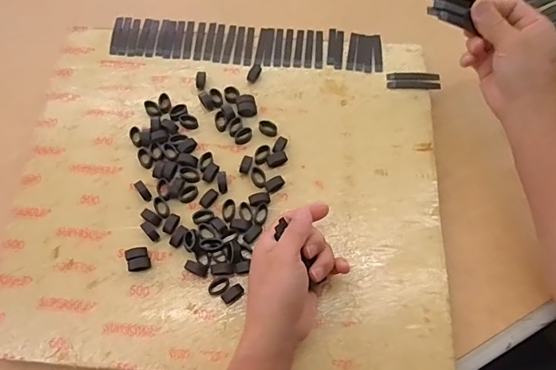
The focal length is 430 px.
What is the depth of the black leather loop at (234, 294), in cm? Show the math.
Opposite edges: (223, 301), (242, 286)
Real size ≈ 2.3 cm
Size in pixels = √((242 − 223)² + (301 − 286)²) = 24 px
Depth = focal length × real size ÷ size in pixels = 430 × 2.3 ÷ 24 = 41.2 cm
